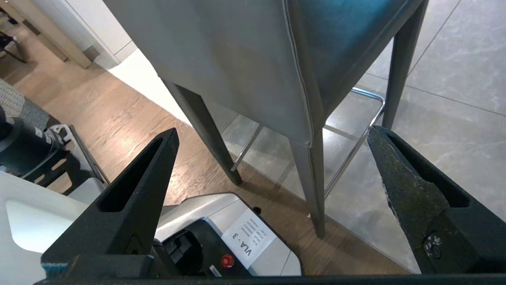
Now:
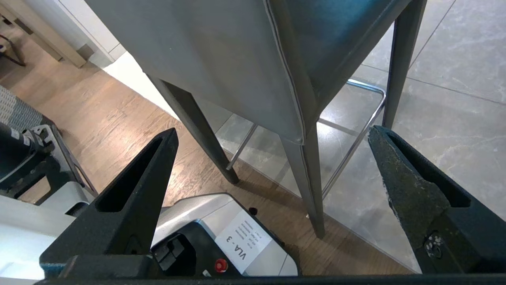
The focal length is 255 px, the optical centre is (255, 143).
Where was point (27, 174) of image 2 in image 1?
[48, 170]
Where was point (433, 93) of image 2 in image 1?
[430, 101]
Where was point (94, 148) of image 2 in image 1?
[99, 148]
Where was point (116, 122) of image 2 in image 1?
[121, 122]
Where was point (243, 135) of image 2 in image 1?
[247, 137]
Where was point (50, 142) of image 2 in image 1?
[69, 141]
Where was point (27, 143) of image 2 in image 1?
[49, 141]
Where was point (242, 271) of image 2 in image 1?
[247, 267]
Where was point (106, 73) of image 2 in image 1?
[111, 74]
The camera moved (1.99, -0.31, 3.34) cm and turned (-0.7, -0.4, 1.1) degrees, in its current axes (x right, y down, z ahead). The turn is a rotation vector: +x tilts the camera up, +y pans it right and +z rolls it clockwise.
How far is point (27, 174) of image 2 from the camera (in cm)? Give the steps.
Same point in image 1: (48, 170)
Lens distortion: small
Without the rotation = (48, 170) rotated by (0.7, 0.4, -1.1) degrees = (52, 171)
Disparity in x = 52 − 27 = 25 px
Pixels from centre = 52 − 255 = -203 px
Depth = (focal length × move right − pixels from centre × move ahead) ÷ disparity = (255 × 1.99 − (-203) × 3.34) ÷ 25 = (507.45 − (-678.02)) ÷ 25 = 1185.47 ÷ 25 = 47.4 cm
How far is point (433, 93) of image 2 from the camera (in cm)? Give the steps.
Same point in image 1: (430, 101)
Lens distortion: small
Without the rotation = (430, 101) rotated by (0.7, 0.4, -1.1) degrees = (432, 94)
Disparity in x = 432 − 433 = -1 px, too small to triangulate
Depth by eye ≈ 88.9 cm
